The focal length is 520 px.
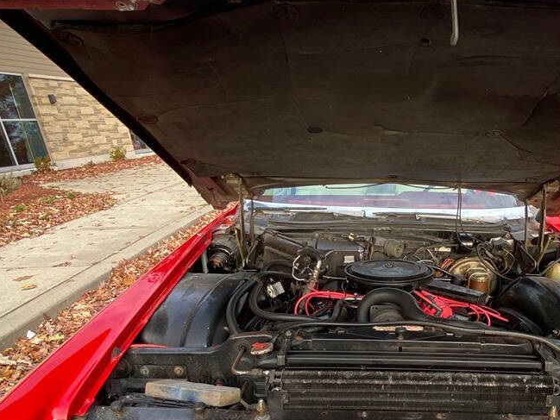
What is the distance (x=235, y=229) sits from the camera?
318cm

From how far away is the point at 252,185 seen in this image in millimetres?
3095

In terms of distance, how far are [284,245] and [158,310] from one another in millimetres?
942

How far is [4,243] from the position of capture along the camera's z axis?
7001 millimetres

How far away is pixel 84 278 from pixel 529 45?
453cm

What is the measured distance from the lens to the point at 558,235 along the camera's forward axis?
292 centimetres

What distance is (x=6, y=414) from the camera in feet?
5.07

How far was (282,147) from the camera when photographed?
8.61 feet

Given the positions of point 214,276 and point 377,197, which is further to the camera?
point 377,197

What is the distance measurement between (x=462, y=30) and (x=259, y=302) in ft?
4.57

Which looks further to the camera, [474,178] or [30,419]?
[474,178]

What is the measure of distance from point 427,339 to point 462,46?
3.31ft

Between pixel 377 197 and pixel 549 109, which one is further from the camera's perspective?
pixel 377 197

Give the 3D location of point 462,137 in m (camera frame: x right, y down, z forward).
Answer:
(0.86, -0.34, 2.41)

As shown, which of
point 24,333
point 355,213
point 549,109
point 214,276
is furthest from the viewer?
point 24,333

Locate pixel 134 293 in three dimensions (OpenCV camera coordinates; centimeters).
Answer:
(-61, 37, 236)

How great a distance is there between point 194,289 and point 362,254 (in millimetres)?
946

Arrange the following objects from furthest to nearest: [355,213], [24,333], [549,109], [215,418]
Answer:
[24,333] > [355,213] > [549,109] > [215,418]

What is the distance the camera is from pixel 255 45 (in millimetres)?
1904

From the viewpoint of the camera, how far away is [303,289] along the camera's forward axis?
8.30ft

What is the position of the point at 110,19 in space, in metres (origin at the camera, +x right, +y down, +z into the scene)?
(-0.48, -0.55, 1.77)

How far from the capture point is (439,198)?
326 centimetres

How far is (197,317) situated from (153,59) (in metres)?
0.96
